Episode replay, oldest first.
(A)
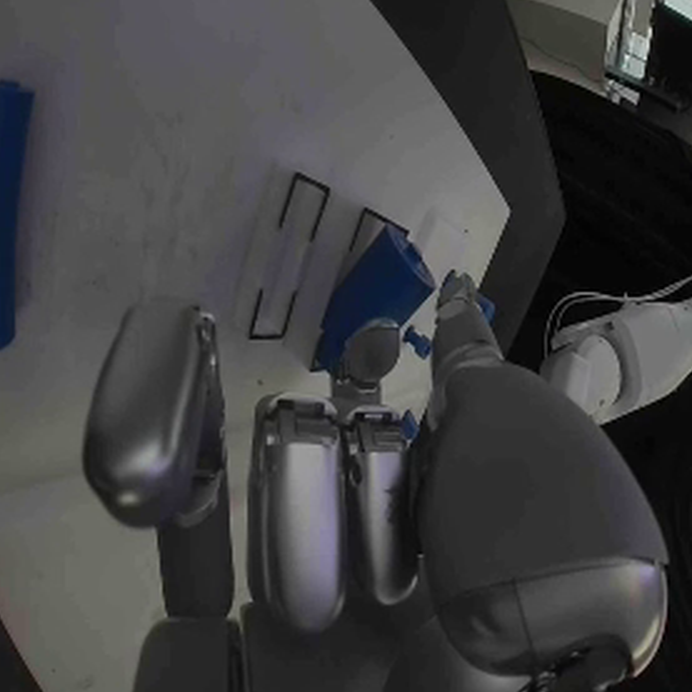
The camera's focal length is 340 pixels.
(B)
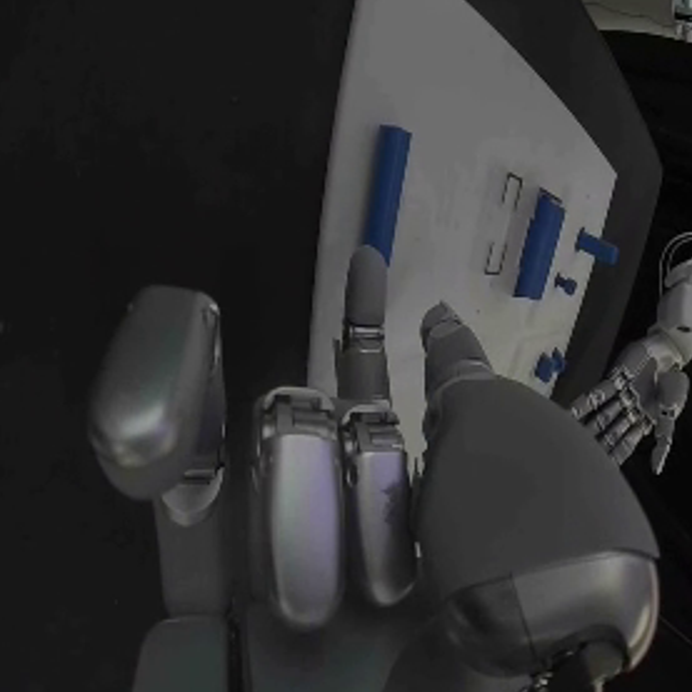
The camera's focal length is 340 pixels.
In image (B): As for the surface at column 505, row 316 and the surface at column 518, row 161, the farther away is the surface at column 505, row 316.
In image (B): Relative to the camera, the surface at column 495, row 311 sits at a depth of 24.1 centimeters.
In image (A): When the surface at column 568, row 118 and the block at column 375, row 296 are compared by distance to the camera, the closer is the block at column 375, row 296.
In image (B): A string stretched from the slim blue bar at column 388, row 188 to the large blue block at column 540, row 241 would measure 13.2 centimeters.
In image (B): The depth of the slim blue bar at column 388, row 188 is 13.8 centimeters.
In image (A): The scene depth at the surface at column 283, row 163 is 12.2 centimeters.
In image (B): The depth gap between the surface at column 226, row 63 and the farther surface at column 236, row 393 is 4.8 centimeters.
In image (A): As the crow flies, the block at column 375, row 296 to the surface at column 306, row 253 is 3.5 centimeters.
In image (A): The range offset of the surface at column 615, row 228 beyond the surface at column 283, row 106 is 84.2 centimeters.
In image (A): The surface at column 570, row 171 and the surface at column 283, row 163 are 139.6 centimeters apart.
